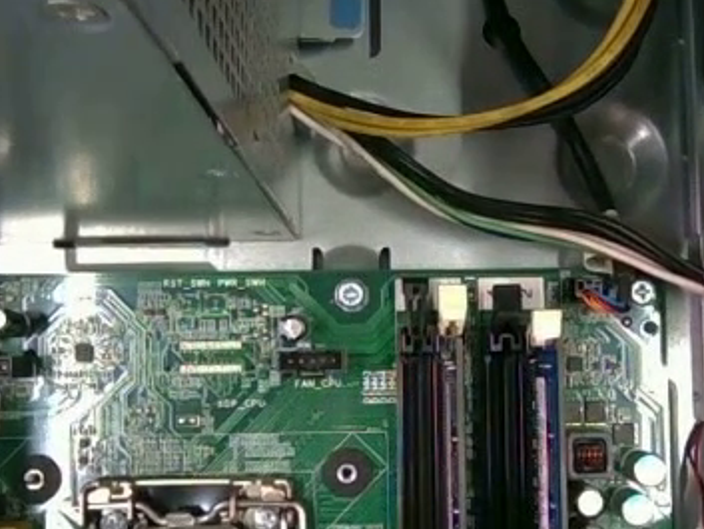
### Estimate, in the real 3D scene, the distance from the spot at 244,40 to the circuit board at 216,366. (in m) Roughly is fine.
approx. 0.09 m

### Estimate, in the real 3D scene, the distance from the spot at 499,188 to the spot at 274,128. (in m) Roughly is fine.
approx. 0.07 m

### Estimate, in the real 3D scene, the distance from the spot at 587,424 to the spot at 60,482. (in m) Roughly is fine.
approx. 0.13 m

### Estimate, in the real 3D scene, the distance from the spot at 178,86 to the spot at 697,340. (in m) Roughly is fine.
approx. 0.16 m

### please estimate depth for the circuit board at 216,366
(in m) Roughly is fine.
approx. 0.19 m

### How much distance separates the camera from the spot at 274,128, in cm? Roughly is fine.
approx. 16 cm

